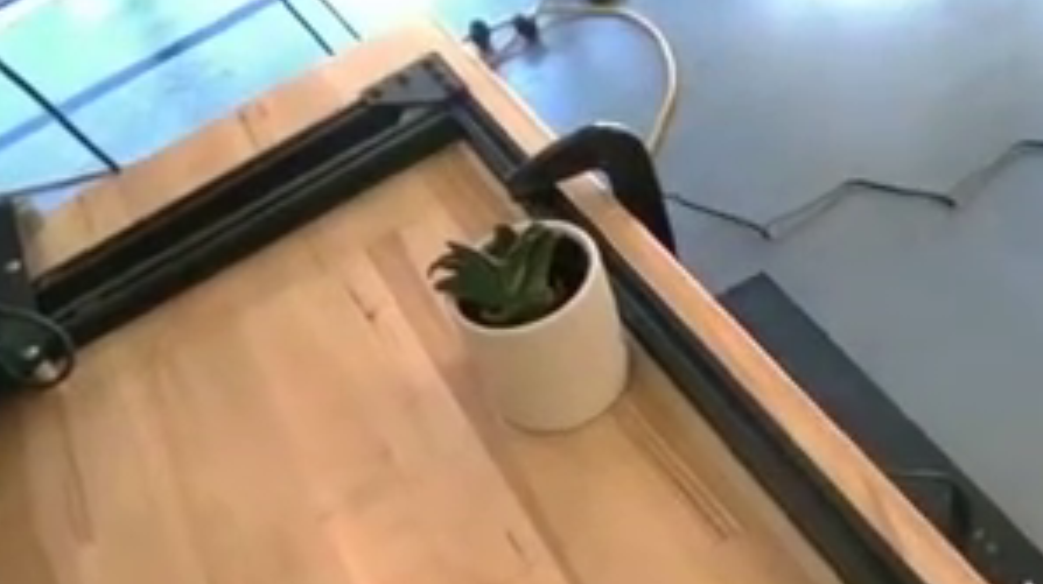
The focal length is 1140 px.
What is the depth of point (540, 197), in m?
0.661
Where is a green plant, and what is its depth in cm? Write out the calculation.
Pixel: (509, 281)
Opposite edges: (452, 296), (561, 257)
Size in pixels = √((561 - 452)² + (296 - 257)²) = 116 px
Real size ≈ 5.4 cm
Distance = focal length × real size / size in pixels = 1140 × 5.4 / 116 = 53.1 cm
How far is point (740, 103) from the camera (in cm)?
211.3
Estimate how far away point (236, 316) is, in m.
0.711
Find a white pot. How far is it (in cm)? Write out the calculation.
Pixel: (558, 358)
Opposite edges: (469, 358), (614, 304)
Size in pixels = √((614 - 469)² + (358 - 304)²) = 155 px
Real size ≈ 7.3 cm
Distance = focal length × real size / size in pixels = 1140 × 7.3 / 155 = 53.7 cm
